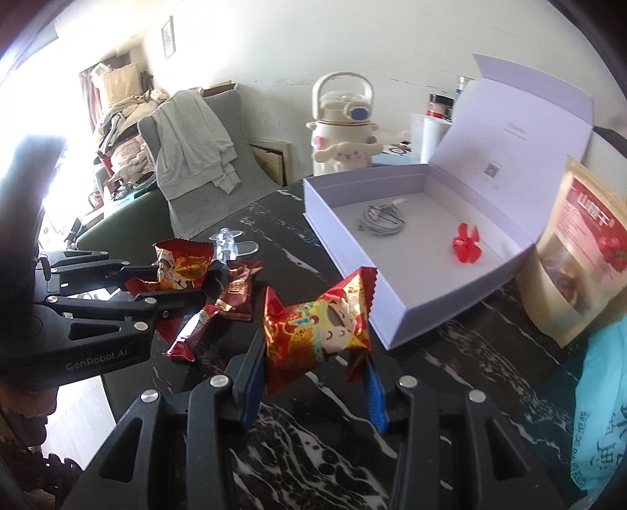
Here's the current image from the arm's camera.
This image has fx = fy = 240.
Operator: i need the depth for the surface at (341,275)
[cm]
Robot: 25.8 cm
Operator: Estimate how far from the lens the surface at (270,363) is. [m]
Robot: 0.091 m
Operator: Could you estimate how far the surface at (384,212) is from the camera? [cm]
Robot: 32.0 cm
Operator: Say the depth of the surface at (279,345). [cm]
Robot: 9.1 cm
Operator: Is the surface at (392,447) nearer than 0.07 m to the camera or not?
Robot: No
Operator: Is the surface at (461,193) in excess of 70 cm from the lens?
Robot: No
